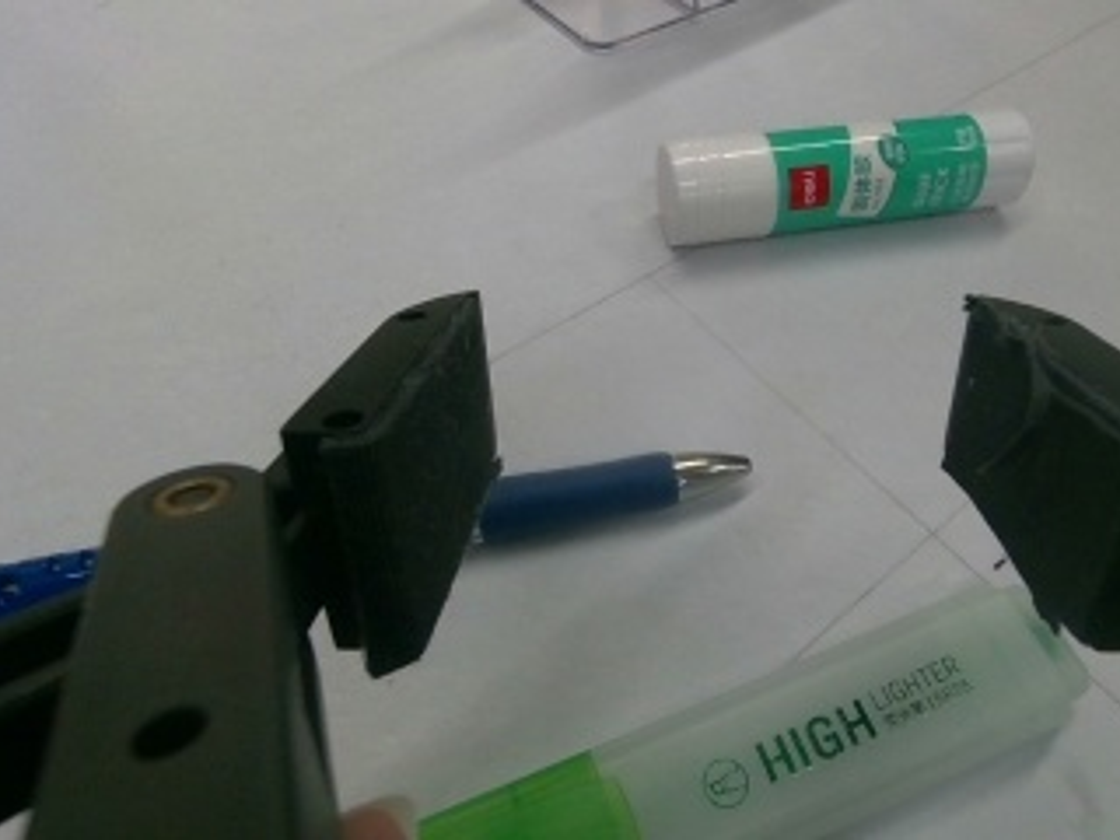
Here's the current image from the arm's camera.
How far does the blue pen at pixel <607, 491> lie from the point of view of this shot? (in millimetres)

about 148 mm

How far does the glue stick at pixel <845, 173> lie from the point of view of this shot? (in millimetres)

about 187 mm

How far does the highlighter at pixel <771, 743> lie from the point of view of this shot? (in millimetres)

about 116 mm

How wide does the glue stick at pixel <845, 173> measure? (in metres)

about 0.024 m

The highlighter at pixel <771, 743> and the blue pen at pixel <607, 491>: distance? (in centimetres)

about 5.5 cm

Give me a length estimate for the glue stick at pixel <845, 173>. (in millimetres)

about 98 mm

